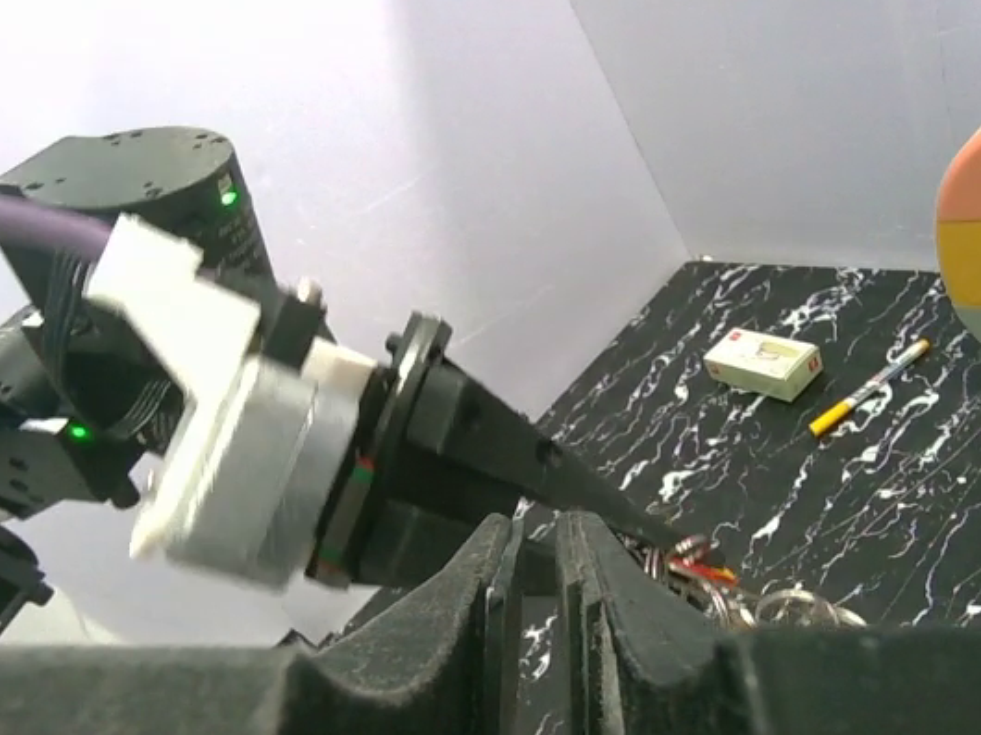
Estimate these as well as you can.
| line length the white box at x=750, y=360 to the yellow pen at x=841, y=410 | 11.3 cm |
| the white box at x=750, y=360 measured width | 6.0 cm |
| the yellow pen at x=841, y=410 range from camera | 67.5 cm |
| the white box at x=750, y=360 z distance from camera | 75.1 cm |
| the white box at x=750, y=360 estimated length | 11.8 cm |
